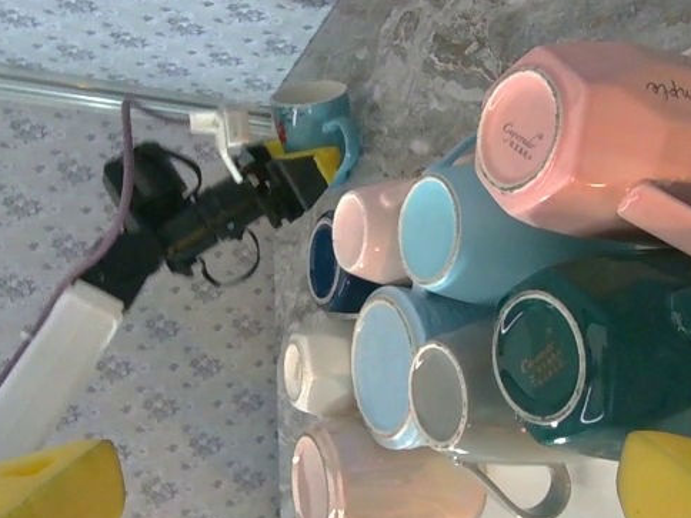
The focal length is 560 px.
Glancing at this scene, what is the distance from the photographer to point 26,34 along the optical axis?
2.408 feet

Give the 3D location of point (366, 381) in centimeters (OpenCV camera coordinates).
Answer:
(1.4, 8.3, 37.8)

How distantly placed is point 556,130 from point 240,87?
77.4 cm

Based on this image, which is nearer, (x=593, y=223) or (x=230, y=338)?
(x=593, y=223)

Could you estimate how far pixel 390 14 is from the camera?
21.71 inches

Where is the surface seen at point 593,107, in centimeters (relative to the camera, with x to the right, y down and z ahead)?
(8.3, -5.1, 18.2)

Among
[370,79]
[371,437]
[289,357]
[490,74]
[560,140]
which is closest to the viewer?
[560,140]

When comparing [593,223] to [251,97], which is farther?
[251,97]

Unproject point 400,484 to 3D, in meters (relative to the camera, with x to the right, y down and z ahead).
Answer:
(0.036, 0.146, 0.360)

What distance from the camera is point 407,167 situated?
0.51m

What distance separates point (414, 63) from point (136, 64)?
0.49 metres

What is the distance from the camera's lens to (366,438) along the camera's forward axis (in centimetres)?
36.8

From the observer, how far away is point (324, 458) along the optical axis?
35.8cm

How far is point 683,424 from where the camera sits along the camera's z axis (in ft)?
0.59

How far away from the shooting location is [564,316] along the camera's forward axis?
18.2 cm

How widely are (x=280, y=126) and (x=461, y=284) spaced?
418 millimetres

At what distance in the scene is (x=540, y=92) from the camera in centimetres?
19.7

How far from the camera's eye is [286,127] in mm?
623

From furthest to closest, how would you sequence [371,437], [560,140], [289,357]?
1. [289,357]
2. [371,437]
3. [560,140]

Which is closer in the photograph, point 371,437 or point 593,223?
point 593,223

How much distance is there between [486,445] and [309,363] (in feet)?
0.59

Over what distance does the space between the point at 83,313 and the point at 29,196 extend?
1.332 ft

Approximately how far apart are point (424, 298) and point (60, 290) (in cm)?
34.1
